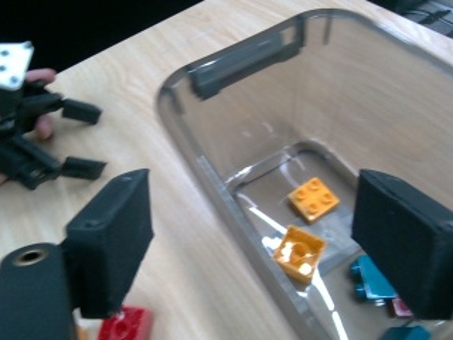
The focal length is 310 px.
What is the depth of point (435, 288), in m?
0.070
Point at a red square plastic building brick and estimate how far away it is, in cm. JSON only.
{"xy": [129, 326], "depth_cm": 22.5}
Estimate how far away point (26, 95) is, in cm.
31.4
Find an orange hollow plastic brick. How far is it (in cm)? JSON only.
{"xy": [314, 200], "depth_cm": 27.0}
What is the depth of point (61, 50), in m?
0.613
